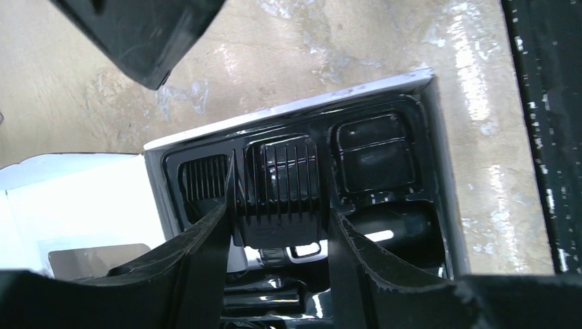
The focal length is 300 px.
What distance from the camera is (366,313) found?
62 millimetres

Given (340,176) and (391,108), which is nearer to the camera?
(391,108)

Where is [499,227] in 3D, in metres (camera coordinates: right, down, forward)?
(0.157, 0.047, 0.223)

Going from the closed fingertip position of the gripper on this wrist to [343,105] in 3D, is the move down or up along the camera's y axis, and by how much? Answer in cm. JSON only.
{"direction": "up", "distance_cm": 6.3}

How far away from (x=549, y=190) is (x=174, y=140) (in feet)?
0.894

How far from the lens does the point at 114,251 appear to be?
0.321 metres

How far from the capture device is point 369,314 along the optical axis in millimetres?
60

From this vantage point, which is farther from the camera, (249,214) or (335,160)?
(335,160)

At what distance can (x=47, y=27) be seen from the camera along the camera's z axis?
0.993 feet

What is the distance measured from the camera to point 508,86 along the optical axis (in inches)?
8.20

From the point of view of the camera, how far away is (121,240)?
9.84 inches

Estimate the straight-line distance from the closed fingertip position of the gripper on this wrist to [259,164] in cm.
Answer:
2.8

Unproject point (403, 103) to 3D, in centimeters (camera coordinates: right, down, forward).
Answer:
(6.6, -3.9, 18.0)

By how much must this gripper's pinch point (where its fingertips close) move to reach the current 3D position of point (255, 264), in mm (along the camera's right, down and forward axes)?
(-23, 51, 80)

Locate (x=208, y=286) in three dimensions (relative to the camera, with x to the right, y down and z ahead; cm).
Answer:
(-2.8, 3.9, 9.4)

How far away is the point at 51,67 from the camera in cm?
30.9

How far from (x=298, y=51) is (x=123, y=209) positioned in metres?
0.194

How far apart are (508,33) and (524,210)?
0.128 meters

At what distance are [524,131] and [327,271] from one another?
0.574 ft

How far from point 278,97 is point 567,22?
8.06 inches

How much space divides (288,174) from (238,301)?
0.144 meters

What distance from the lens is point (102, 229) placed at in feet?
0.843

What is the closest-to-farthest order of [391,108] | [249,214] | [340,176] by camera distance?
[249,214]
[391,108]
[340,176]

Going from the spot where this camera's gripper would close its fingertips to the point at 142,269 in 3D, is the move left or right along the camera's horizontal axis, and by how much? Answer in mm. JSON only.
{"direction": "left", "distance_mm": 30}

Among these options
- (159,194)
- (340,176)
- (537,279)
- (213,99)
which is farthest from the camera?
(213,99)

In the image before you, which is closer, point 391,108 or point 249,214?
point 249,214

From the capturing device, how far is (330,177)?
201 mm
